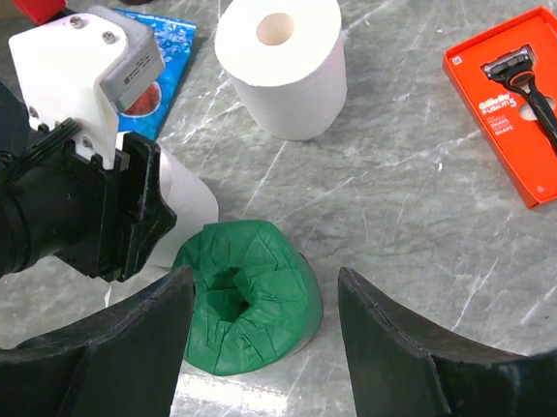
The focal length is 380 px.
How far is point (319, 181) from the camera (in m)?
0.392
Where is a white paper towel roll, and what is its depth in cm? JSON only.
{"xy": [277, 47], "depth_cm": 32.0}
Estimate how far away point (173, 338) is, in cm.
12.2
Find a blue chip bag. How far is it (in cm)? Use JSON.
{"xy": [144, 118], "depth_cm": 44.1}
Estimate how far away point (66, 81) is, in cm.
18.0
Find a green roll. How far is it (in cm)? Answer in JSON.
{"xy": [258, 300], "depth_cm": 26.2}
